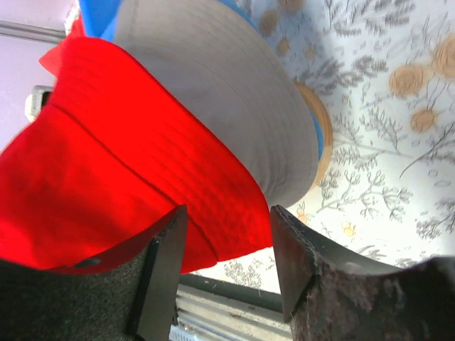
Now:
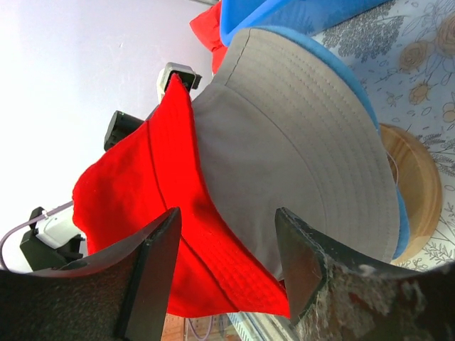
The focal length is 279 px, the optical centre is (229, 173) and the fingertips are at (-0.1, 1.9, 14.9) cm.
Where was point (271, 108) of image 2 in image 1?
[182, 46]
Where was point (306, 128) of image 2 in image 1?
[218, 55]
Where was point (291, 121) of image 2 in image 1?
[204, 53]
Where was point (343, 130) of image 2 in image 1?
[247, 52]
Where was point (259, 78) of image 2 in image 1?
[161, 24]
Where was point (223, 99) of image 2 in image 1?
[135, 51]
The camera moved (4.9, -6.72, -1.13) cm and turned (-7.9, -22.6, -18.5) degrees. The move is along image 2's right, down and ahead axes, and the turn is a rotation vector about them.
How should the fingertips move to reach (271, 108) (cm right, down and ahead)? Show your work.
Same point in image 1: (182, 46)
Lens distortion: small
With the camera's turn undone = (182, 46) rotated by (7.9, 22.6, 18.5) degrees = (348, -1)
Shift in y = -1 - 108 = -109 px
Pixels from centre = -1 - 173 = -174 px
Depth = (focal length · move down - pixels from centre · move ahead) / shift = (279 · (-6.72) - (-174) · (-1.13)) / (-109) = (-1874.88 - 196.62) / (-109) = -2071.5 / (-109) = 19.0 cm
Right of the camera = (x - centre x) · depth / focal length = (271 - 229) · 19.0 / 279 = 2.9 cm
Down from the camera = (y - centre y) · depth / focal length = (108 - 173) · 19.0 / 279 = -4.4 cm
From the fingertips = (right, down, depth) - fingertips = (2.9, -4.4, 19.0) - (-0.1, 1.9, 14.9) = (3.0, -6.3, 4.1) cm
If I closed now, would that point be between the fingertips? no
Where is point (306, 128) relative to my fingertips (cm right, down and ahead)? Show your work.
Same point in image 1: (218, 55)
Lens distortion: small
With the camera's turn undone = (218, 55) rotated by (7.9, 22.6, 18.5) degrees = (388, 15)
Shift in y = 15 - 128 = -113 px
Pixels from centre = 15 - 173 = -158 px
Depth = (focal length · move down - pixels from centre · move ahead) / shift = (279 · (-6.72) - (-158) · (-1.13)) / (-113) = (-1874.88 - 178.54) / (-113) = -2053.42 / (-113) = 18.2 cm
Right of the camera = (x - centre x) · depth / focal length = (306 - 229) · 18.2 / 279 = 5.0 cm
Down from the camera = (y - centre y) · depth / focal length = (128 - 173) · 18.2 / 279 = -2.9 cm
From the fingertips = (right, down, depth) - fingertips = (5.0, -2.9, 18.2) - (-0.1, 1.9, 14.9) = (5.1, -4.8, 3.3) cm
If I closed now, would that point be between the fingertips? no
